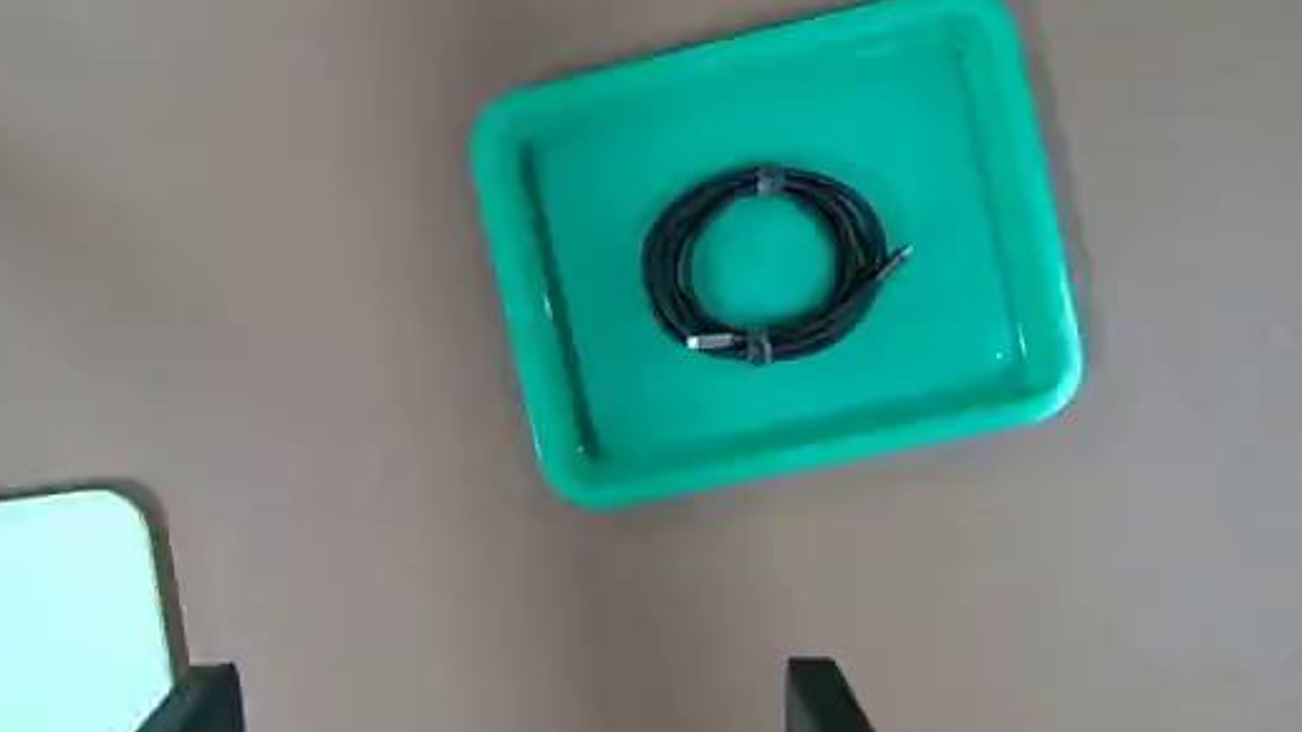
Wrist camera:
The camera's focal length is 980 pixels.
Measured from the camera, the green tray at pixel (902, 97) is 61.0cm away.
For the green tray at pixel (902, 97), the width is 33.6cm.
